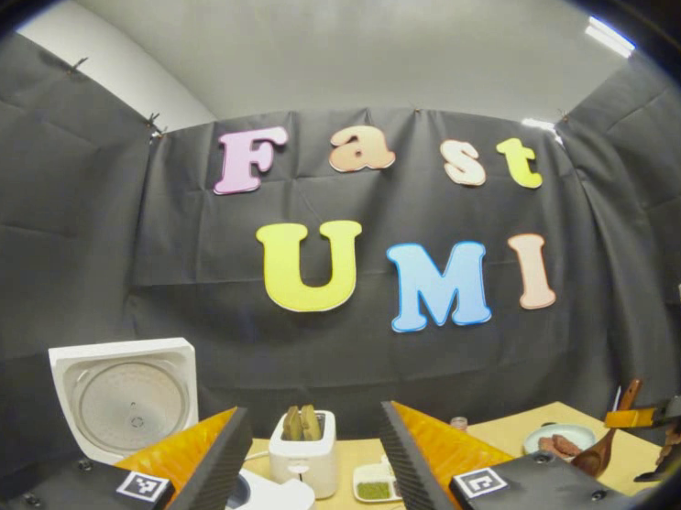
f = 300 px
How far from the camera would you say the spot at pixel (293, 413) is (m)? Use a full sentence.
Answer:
From the lens, the spot at pixel (293, 413) is about 0.581m away.
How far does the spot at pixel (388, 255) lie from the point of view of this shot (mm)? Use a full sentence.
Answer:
The camera sees the spot at pixel (388, 255) at a depth of 948mm.
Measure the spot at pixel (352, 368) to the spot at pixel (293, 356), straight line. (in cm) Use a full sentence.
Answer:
Measured in 3D, the distance from the spot at pixel (352, 368) to the spot at pixel (293, 356) is 19.2cm.
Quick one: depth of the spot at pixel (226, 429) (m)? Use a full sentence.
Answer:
From the lens, the spot at pixel (226, 429) is about 0.105m away.
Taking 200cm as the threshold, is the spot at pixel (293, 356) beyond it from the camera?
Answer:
no
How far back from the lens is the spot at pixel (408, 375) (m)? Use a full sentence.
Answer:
The distance from the camera to the spot at pixel (408, 375) is 0.825m.
